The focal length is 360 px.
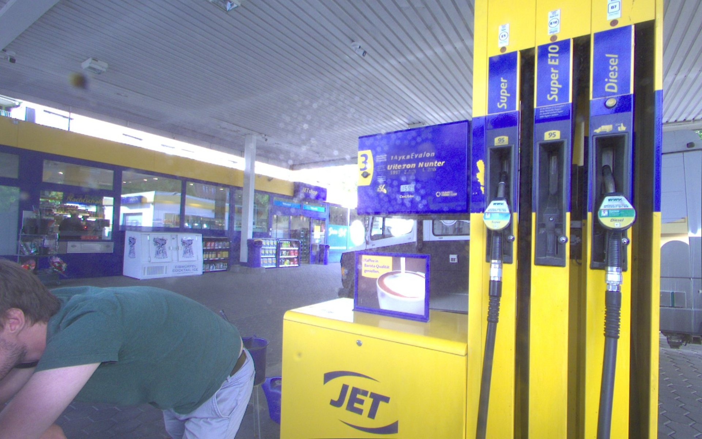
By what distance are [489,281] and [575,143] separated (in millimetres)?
4092

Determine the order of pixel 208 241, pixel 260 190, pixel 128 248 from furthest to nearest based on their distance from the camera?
pixel 260 190
pixel 208 241
pixel 128 248

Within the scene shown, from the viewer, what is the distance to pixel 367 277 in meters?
6.11

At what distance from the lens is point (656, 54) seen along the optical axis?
103cm

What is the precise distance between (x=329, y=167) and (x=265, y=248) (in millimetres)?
5051

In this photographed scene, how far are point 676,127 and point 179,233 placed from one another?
10.9 metres

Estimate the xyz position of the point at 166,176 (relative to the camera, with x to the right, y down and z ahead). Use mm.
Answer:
(-5593, -1455, 10836)

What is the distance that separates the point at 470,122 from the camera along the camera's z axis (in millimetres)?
1396

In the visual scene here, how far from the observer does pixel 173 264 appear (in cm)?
1005

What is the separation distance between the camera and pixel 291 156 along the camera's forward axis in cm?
1564

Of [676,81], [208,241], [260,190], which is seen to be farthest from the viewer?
[260,190]

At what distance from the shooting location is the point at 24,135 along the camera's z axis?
8027mm

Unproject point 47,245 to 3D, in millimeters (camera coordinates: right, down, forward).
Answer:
(-6884, 422, 8130)

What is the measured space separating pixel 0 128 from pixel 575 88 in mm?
10620

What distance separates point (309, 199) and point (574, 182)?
51.1ft

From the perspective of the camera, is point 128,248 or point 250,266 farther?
point 250,266

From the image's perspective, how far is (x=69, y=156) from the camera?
880 cm

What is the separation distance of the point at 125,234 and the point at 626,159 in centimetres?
1128

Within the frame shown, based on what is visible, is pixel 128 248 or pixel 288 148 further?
pixel 288 148

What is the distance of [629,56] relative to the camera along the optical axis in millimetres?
1010

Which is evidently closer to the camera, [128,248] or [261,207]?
[128,248]

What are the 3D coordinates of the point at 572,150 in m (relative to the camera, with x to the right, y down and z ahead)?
(0.77, -0.26, 1.26)

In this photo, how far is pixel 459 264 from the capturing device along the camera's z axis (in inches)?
208
